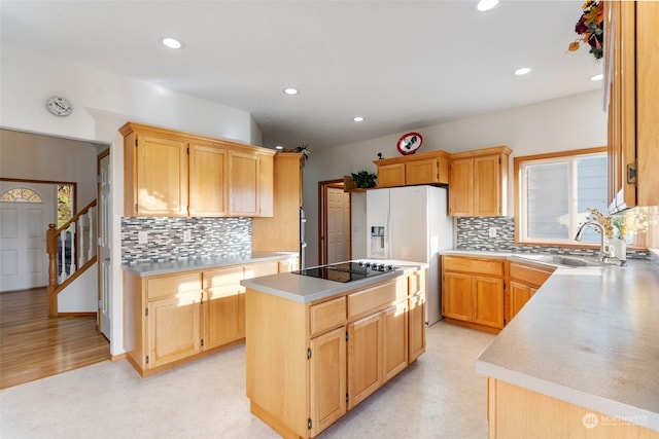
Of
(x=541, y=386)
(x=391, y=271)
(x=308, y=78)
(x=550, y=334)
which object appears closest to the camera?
(x=541, y=386)

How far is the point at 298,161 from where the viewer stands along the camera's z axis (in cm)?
413

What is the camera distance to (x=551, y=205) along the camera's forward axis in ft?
12.2

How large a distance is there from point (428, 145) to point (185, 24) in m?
3.42

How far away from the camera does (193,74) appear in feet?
9.61

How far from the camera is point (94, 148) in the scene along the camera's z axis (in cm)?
628

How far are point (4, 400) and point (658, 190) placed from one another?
371 cm

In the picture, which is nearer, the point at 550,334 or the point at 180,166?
the point at 550,334

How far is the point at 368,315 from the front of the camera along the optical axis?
217 cm

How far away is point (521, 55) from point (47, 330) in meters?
5.67

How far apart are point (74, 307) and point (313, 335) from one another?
416 centimetres

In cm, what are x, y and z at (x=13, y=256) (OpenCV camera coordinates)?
(-563, 66, 559)

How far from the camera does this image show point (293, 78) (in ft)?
9.82

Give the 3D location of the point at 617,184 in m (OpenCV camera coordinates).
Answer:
(0.85, -0.10, 0.93)

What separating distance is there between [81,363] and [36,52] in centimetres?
270

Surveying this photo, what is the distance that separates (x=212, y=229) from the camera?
12.0 ft

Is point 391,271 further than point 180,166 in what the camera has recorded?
No

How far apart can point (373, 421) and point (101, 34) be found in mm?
3323

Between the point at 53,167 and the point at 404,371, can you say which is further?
the point at 53,167

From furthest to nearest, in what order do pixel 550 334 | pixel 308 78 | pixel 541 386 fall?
pixel 308 78
pixel 550 334
pixel 541 386

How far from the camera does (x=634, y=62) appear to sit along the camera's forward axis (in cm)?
73

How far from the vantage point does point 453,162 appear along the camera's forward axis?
4035mm

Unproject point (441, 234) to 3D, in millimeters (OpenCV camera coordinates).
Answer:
(1432, 198, 4016)
